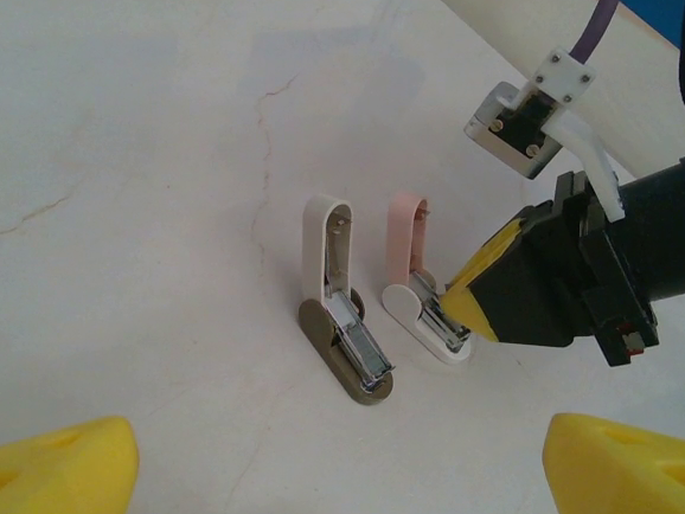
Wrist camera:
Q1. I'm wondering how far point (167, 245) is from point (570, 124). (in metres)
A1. roughly 0.206 m

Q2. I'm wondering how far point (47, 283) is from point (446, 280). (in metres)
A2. roughly 0.245 m

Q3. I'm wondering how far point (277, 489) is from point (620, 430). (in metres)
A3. roughly 0.162 m

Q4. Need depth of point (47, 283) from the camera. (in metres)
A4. roughly 0.212 m

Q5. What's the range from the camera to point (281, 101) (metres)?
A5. roughly 0.380 m

